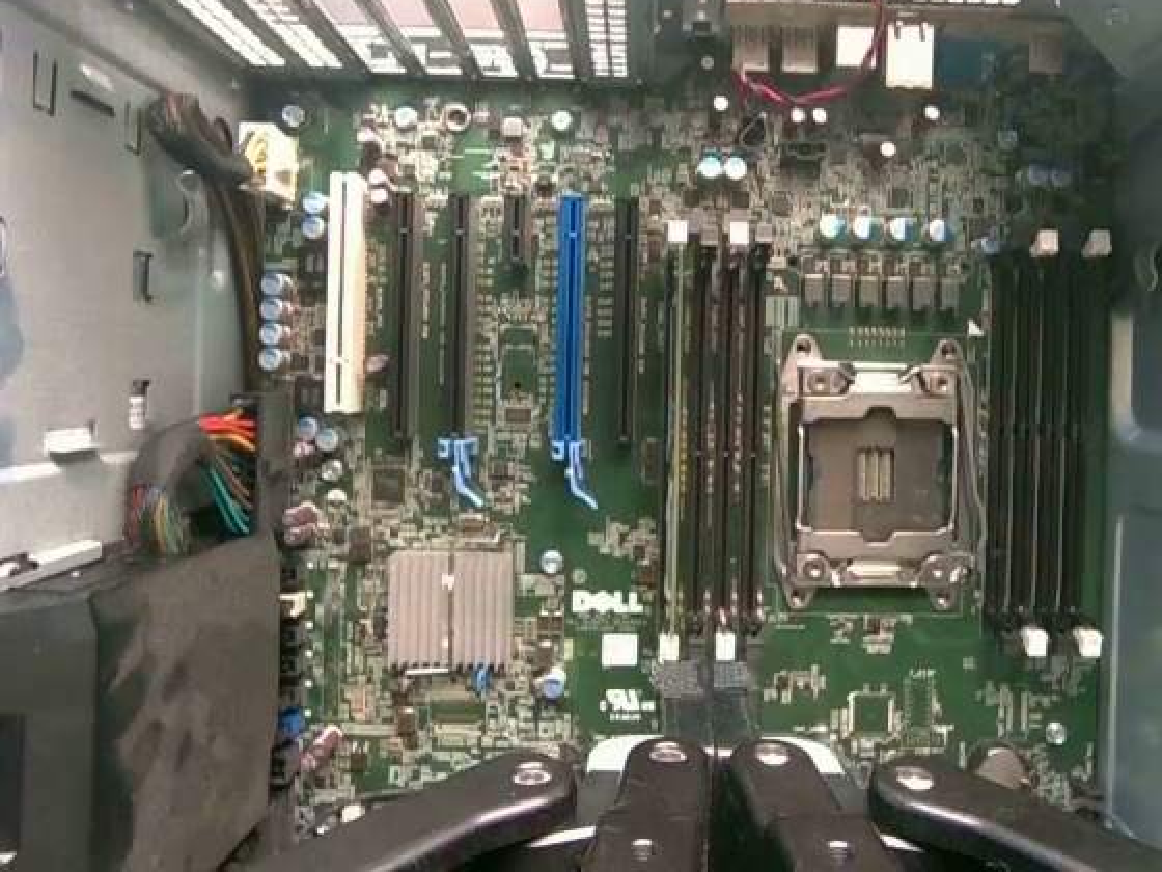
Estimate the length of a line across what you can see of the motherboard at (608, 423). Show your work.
True size ≈ 30.6 cm
Edges: (298, 424), (1103, 422)
Size in the image = √((1103 − 298)² + (424 − 422)²) = 805 px
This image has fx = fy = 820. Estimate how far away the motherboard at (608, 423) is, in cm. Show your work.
Depth = focal length × true size ÷ size in the image = 820 × 30.6 ÷ 805 = 31.2 cm
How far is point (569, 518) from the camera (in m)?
0.309
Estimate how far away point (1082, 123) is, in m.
0.317
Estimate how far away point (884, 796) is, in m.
0.086
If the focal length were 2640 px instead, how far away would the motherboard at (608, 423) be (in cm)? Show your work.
Depth = focal length × true size ÷ size in the image = 2640 × 30.6 ÷ 805 = 100.4 cm
